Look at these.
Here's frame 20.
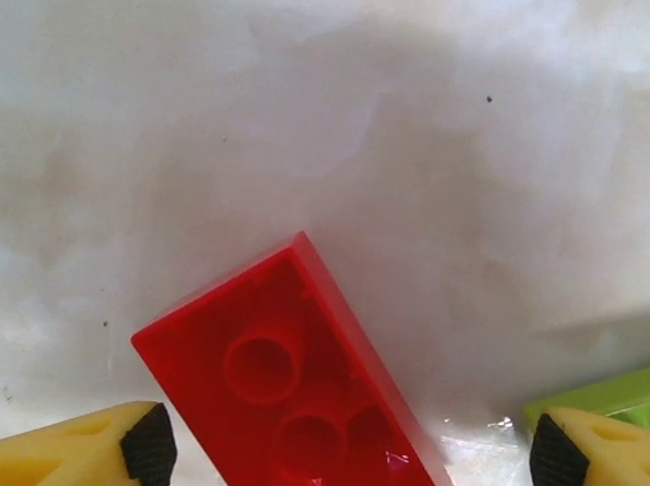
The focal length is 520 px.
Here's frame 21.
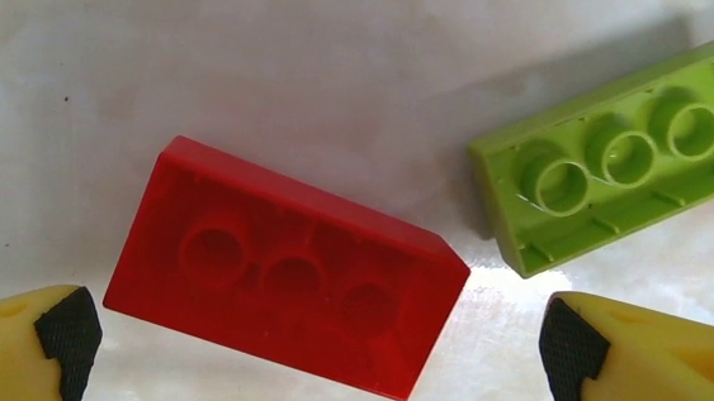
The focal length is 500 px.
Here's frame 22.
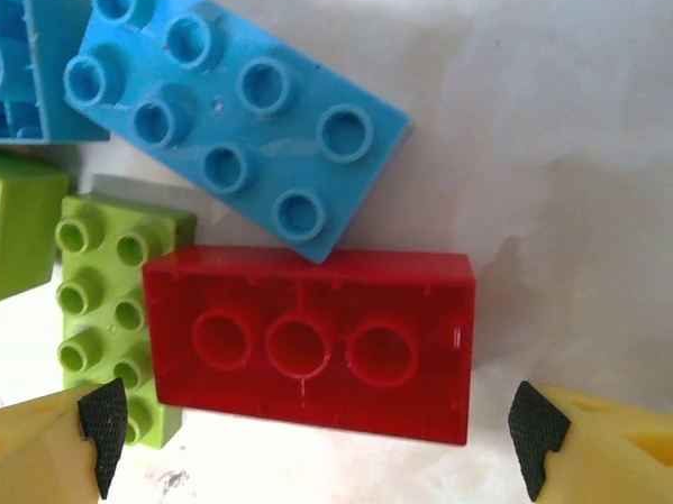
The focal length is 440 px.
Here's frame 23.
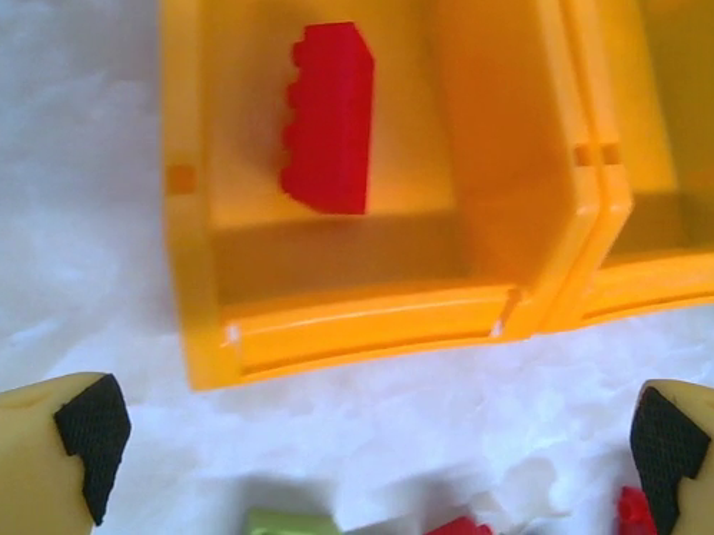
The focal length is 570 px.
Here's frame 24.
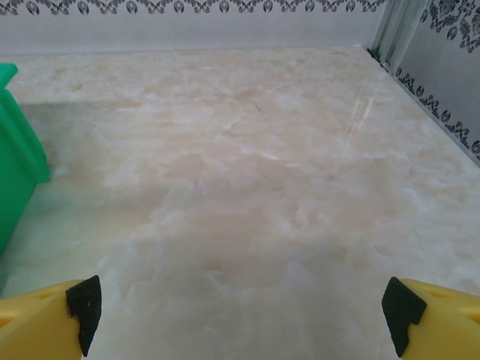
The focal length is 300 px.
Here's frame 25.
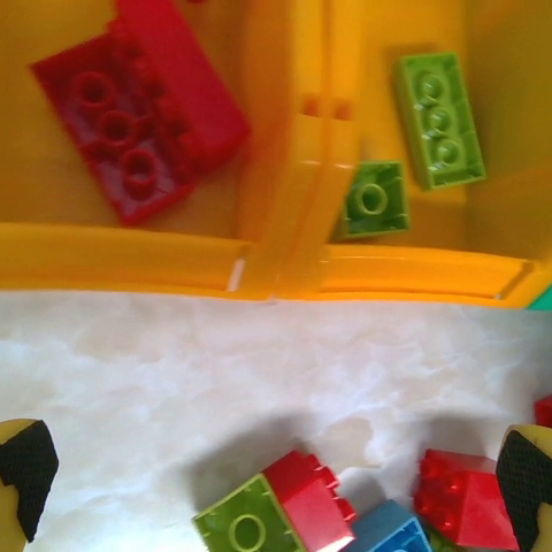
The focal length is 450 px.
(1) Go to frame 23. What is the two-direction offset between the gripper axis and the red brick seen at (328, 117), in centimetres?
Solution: 1.7 cm left; 1.2 cm up
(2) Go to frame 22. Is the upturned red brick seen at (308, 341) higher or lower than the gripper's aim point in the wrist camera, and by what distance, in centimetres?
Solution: 1.4 cm up
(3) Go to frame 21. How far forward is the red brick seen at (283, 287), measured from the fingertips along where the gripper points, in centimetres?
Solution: 0.7 cm
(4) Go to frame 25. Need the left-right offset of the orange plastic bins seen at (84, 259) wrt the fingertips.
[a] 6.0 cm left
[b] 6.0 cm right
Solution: [a] 6.0 cm left
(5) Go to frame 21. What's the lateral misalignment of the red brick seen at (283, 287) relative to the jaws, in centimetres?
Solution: 0.7 cm left
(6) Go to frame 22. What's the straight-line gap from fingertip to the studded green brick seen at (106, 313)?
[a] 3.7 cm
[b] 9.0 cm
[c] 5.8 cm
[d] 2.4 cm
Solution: [c] 5.8 cm
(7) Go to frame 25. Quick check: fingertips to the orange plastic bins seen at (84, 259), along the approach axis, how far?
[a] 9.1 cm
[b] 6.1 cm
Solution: [b] 6.1 cm
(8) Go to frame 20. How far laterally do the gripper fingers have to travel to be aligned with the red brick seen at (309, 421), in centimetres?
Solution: 0.7 cm left
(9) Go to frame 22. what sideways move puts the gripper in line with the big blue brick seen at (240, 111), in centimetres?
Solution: 1.4 cm left
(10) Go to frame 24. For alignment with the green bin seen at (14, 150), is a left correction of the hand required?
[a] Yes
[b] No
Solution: [a] Yes
